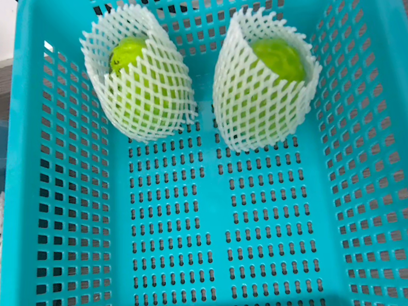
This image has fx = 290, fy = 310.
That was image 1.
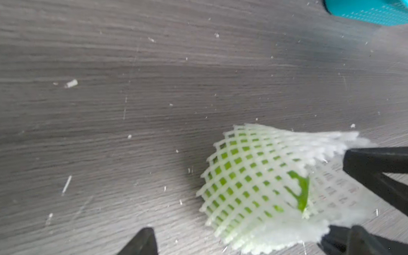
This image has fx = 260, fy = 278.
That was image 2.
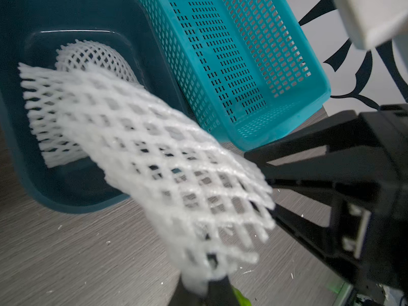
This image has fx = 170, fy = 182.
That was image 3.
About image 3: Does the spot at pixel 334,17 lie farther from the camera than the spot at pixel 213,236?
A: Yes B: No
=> A
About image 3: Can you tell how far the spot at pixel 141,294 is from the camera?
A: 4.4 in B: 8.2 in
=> B
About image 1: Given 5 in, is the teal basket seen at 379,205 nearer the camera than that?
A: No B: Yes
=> A
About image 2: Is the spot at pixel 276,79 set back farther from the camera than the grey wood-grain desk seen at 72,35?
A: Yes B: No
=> A
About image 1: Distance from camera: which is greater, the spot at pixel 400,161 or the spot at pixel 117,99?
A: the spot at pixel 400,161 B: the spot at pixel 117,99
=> B
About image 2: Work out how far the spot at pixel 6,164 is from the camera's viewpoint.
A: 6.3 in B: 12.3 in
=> A
